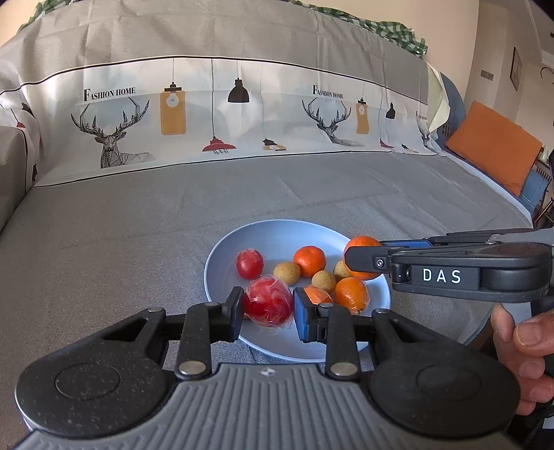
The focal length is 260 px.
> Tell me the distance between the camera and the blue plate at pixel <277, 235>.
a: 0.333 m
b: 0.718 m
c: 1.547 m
a: 0.333 m
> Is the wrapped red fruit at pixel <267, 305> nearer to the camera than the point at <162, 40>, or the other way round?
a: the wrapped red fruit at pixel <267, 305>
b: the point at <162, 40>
a: the wrapped red fruit at pixel <267, 305>
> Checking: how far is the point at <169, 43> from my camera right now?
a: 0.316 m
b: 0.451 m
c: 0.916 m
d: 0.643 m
b: 0.451 m
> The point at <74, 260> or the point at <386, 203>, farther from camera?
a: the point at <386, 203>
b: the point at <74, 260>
a: the point at <386, 203>
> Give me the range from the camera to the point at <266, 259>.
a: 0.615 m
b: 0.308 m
b: 0.308 m
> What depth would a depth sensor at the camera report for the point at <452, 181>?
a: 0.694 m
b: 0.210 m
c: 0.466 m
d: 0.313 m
a: 0.694 m
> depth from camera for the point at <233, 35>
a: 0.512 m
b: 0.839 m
a: 0.512 m
